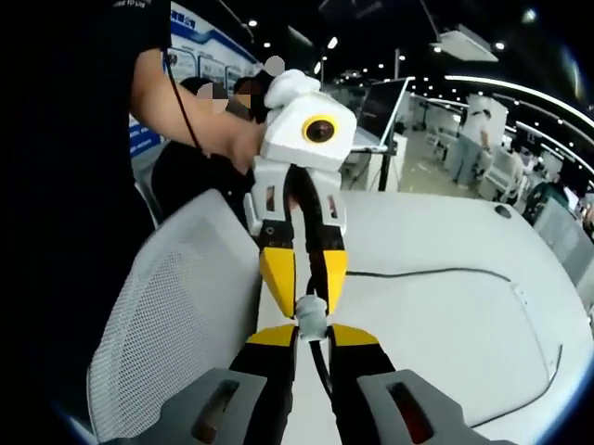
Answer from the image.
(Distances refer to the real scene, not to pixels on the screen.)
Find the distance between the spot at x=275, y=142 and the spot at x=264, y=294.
~24.5 centimetres
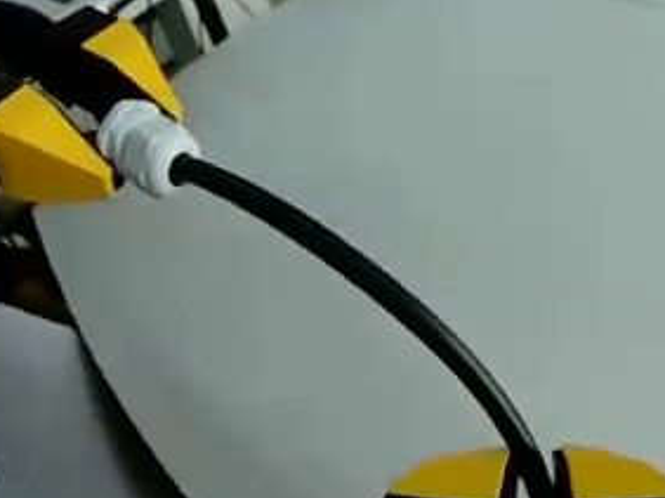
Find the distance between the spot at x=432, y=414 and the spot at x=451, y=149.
~19.1 centimetres
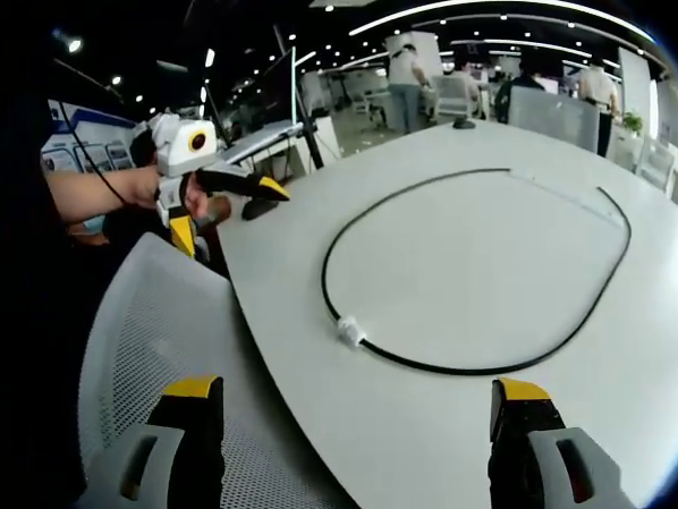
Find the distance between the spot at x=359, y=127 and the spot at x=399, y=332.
~495.0 centimetres
